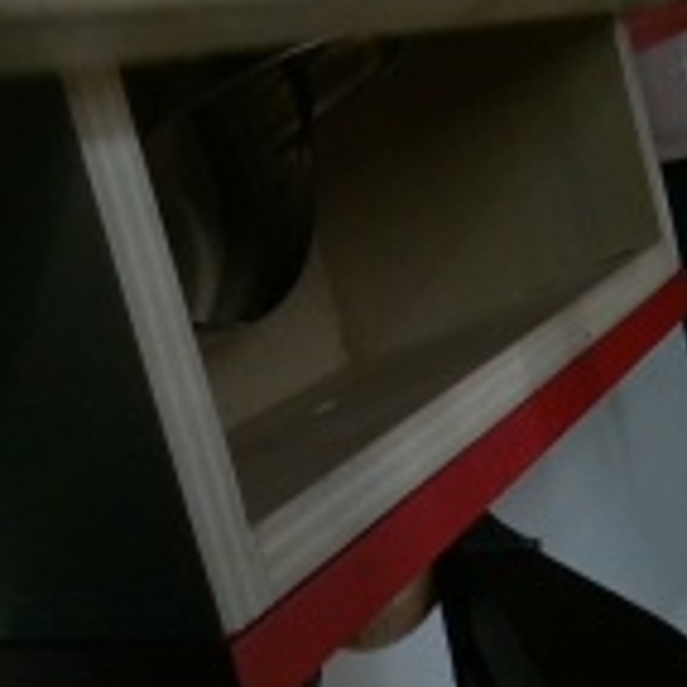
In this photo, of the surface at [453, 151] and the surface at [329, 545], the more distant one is the surface at [453, 151].
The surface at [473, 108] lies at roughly 18 centimetres from the camera.
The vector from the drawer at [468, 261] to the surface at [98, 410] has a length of 12 centimetres.
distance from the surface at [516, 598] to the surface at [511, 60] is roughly 11 centimetres
